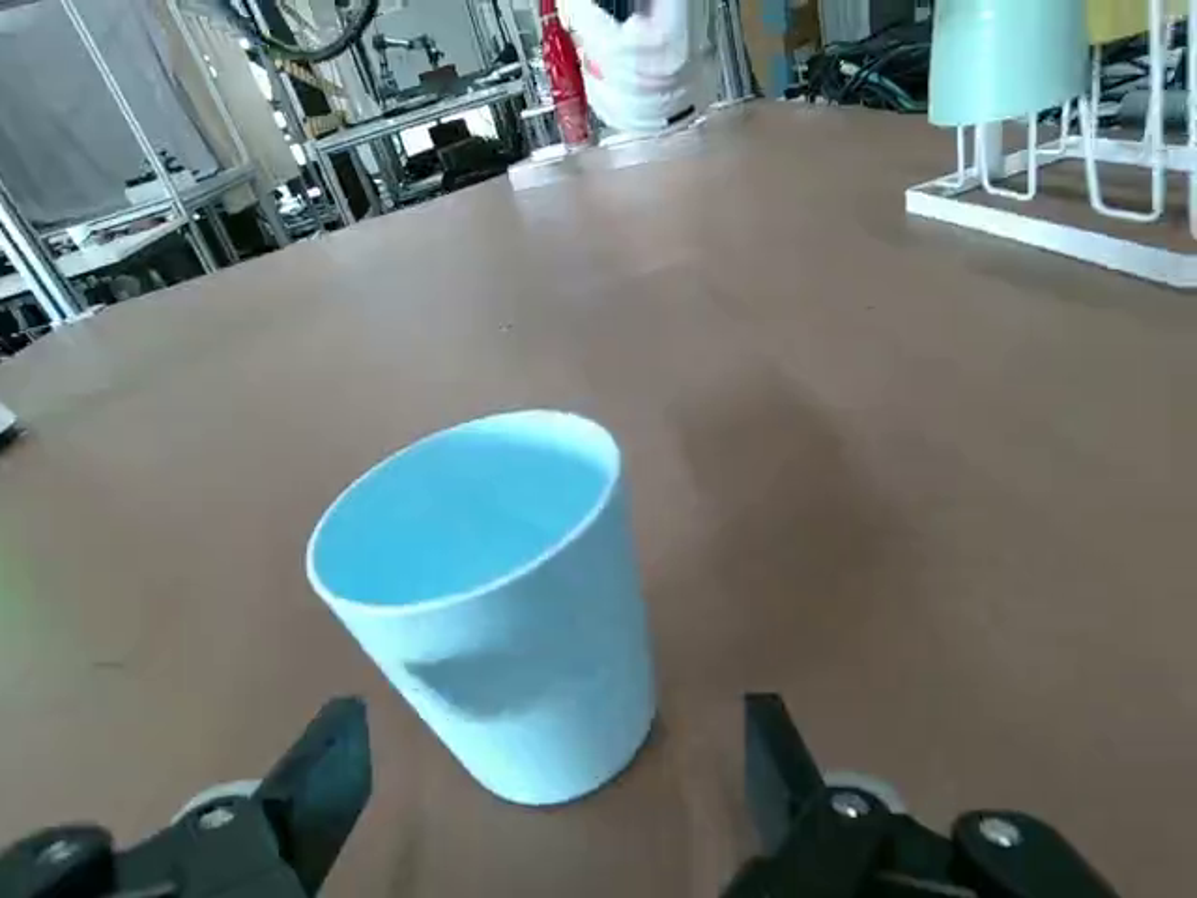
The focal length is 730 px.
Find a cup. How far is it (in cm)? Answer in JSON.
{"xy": [475, 560], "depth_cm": 20.6}
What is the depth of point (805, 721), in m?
0.190
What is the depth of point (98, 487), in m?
0.472
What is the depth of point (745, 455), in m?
0.304
